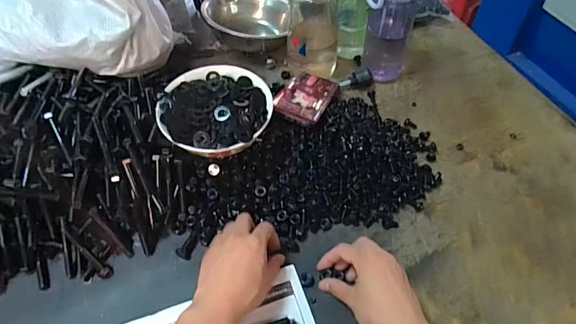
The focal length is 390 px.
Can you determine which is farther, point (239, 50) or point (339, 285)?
point (239, 50)

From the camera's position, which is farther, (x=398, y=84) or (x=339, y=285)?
(x=398, y=84)

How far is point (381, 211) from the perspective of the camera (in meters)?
0.539

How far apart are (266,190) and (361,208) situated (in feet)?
0.439

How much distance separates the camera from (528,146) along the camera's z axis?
0.620m

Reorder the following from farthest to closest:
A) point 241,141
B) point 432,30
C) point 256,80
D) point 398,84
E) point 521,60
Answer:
point 521,60, point 432,30, point 398,84, point 256,80, point 241,141

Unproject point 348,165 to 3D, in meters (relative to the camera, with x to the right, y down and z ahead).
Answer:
(0.084, 0.004, 0.534)

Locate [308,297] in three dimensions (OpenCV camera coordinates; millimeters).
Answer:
(25, 162, 480)

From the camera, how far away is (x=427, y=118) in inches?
25.83

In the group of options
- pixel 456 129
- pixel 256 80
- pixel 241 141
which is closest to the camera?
pixel 241 141

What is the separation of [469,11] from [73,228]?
1.975 meters

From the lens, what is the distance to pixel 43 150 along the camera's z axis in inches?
19.76

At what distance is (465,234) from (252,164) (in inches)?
11.98

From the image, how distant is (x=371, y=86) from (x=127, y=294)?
503mm

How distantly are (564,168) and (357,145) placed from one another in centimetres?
33.6

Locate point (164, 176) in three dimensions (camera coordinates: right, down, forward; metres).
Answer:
(-0.159, 0.018, 0.517)

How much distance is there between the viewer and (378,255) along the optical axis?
43.8cm

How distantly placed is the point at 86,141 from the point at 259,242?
24.3cm

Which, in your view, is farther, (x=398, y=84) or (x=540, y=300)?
(x=398, y=84)

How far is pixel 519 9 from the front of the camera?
156.3 centimetres

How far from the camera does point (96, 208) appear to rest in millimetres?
498

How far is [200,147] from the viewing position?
1.501 ft

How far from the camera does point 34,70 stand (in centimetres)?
56.9
